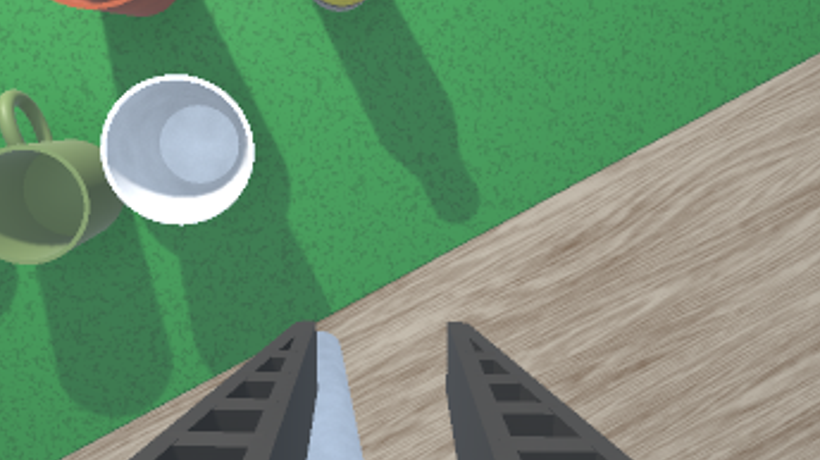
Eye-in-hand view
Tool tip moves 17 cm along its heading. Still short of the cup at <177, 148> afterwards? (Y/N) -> Y
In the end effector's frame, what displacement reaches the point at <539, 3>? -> Move the gripper 12.1 cm to the right, 11.2 cm up and 36.7 cm forward.
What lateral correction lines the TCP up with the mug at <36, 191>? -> My estimate is 25.1 cm to the left.
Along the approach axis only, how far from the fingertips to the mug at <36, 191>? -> 29.9 cm ahead.
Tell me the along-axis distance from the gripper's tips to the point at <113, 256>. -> About 30.6 cm.
